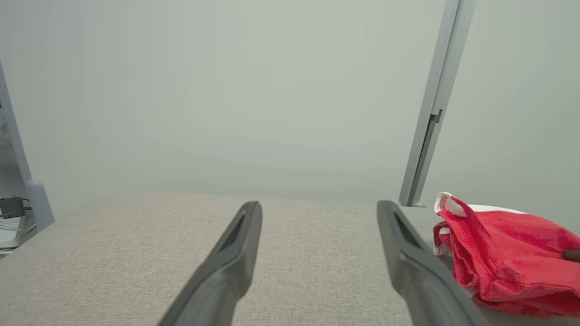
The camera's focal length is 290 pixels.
Prompt: Let me know the depth of the garment located at (x=516, y=259). Measure in centimetres. Answer in a sentence.
Response: The distance from the camera to the garment located at (x=516, y=259) is 25.2 cm.

Prompt: Let me know the depth of pixel (x=40, y=270). Measure in centimetres. Answer in a sentence.
Response: The distance from the camera to pixel (x=40, y=270) is 31.3 cm.

Prompt: Let me know the depth of pixel (x=530, y=7). Measure in centimetres. Answer in a sentence.
Response: The distance from the camera to pixel (x=530, y=7) is 61.6 cm.

